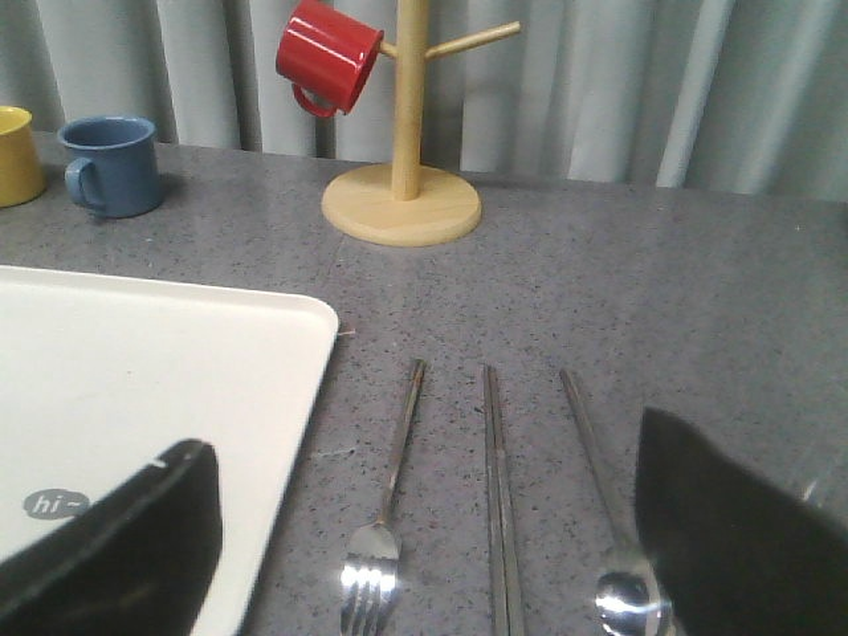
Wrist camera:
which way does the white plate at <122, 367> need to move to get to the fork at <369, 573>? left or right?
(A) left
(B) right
(B)
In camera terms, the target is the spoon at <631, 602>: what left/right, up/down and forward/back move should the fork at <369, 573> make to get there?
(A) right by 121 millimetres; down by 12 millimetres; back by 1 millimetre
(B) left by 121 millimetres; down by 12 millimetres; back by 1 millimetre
(A)
